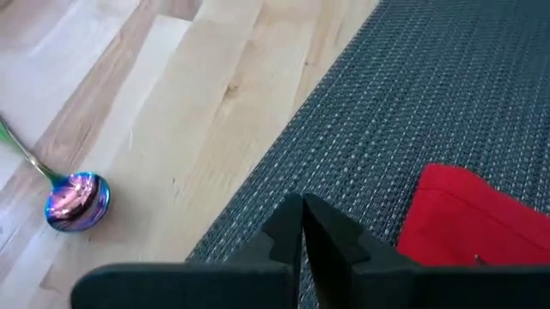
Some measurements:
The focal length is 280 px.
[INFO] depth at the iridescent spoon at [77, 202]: 14 centimetres
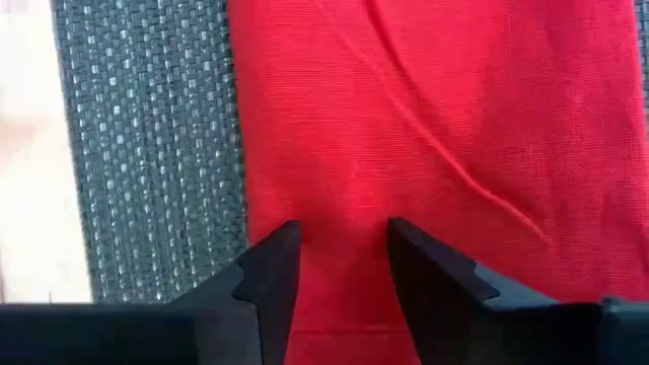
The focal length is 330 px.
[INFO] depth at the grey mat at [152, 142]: 11 centimetres
